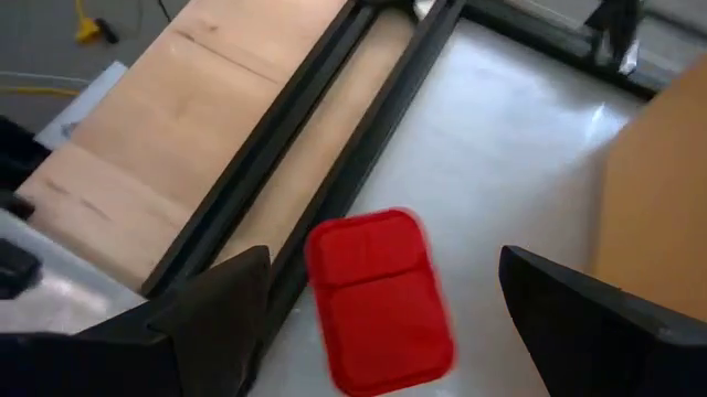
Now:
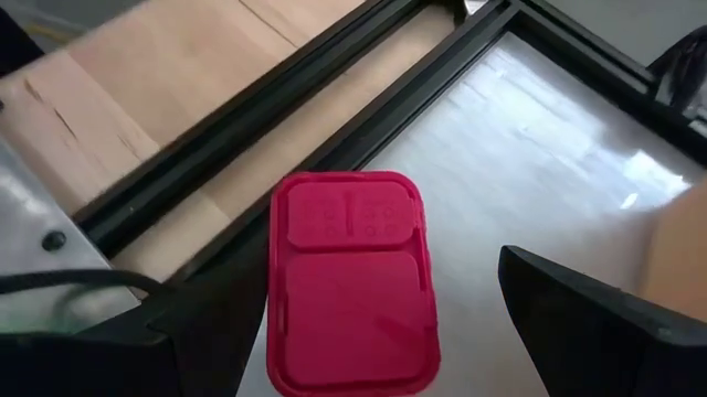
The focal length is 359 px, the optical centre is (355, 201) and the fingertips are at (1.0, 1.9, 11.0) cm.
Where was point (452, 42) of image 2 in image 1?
[415, 47]
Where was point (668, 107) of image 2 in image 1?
[611, 63]
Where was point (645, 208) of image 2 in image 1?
[597, 148]
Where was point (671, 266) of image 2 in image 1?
[622, 194]
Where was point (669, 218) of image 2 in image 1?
[617, 151]
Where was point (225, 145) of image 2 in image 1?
[244, 196]
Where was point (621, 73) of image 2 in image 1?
[564, 37]
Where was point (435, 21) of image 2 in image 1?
[392, 26]
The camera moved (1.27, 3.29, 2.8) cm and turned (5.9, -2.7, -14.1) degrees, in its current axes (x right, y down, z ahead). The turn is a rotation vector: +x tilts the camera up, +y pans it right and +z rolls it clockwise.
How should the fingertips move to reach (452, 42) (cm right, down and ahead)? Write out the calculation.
Match in image 1: (415, 47)
Lens distortion: small
With the camera's turn undone = (415, 47) rotated by (-5.9, 2.7, 14.1) degrees = (460, 108)
Parallax in y = 108 - 42 = 66 px
Pixels from centre = 108 - 201 = -93 px
Depth = (focal length · move down - pixels from centre · move ahead) / parallax = (359 · 3.29 - (-93) · 2.8) / 66 = (1181.11 - (-260.4)) / 66 = 1441.51 / 66 = 21.8 cm
Right of the camera = (x - centre x) · depth / focal length = (452 - 355) · 21.8 / 359 = 5.9 cm
Down from the camera = (y - centre y) · depth / focal length = (42 - 201) · 21.8 / 359 = -9.7 cm
From the fingertips = (right, down, depth) - fingertips = (5.9, -9.7, 21.8) - (1.0, 1.9, 11.0) = (4.9, -11.6, 10.8) cm
Would the fingertips close on that exact spot? no
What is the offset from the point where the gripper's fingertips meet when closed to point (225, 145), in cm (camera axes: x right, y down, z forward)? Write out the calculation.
Match in image 1: (244, 196)
Lens distortion: small
With the camera's turn undone = (244, 196) rotated by (-5.9, 2.7, 14.1) degrees = (262, 208)
Parallax in y = 208 - 145 = 63 px
Pixels from centre = 208 - 201 = 7 px
Depth = (focal length · move down - pixels from centre · move ahead) / parallax = (359 · 3.29 - 7 · 2.8) / 63 = (1181.11 - 19.6) / 63 = 1161.51 / 63 = 18.4 cm
Right of the camera = (x - centre x) · depth / focal length = (225 - 355) · 18.4 / 359 = -6.7 cm
Down from the camera = (y - centre y) · depth / focal length = (145 - 201) · 18.4 / 359 = -2.9 cm
From the fingertips = (right, down, depth) - fingertips = (-6.7, -2.9, 18.4) - (1.0, 1.9, 11.0) = (-7.7, -4.8, 7.4) cm
Would the fingertips close on that exact spot? no
